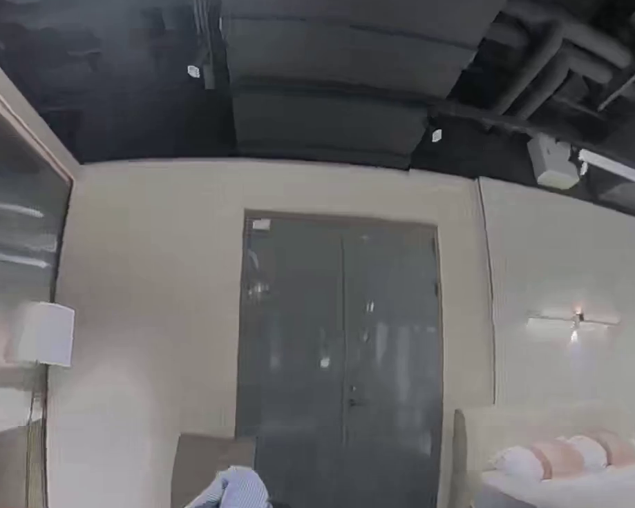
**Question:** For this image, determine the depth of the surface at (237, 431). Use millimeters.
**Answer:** It's roughly 2288 mm from the lens.

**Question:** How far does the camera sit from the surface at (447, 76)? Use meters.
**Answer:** Roughly 2.107 m from the viewpoint.

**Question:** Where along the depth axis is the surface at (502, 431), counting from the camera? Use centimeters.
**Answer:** 233.2 cm, roughly.

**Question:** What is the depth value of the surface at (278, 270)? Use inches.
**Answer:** Close to 106.0 in.

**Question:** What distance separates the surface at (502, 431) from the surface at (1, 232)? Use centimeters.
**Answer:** I'd say 345.2 cm.

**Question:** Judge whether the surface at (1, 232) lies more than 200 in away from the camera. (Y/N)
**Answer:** N

